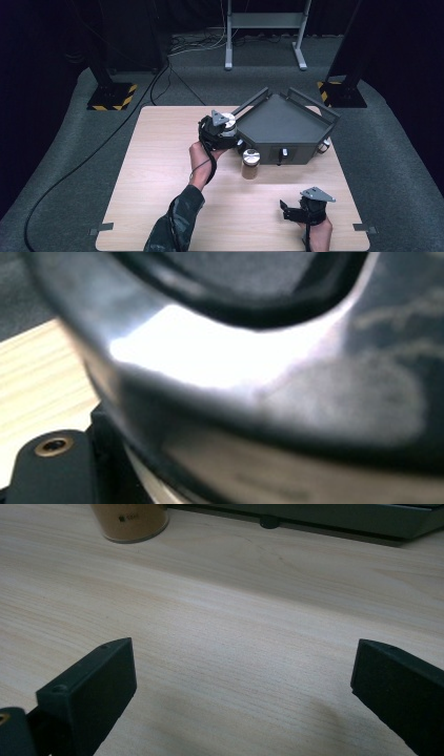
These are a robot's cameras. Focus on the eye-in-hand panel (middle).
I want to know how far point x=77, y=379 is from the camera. 0.347 m.
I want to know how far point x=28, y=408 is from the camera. 0.334 m.
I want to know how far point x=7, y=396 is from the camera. 0.346 m.
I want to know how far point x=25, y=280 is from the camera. 1.452 m.
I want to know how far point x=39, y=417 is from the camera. 0.328 m.
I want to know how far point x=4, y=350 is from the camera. 0.377 m.
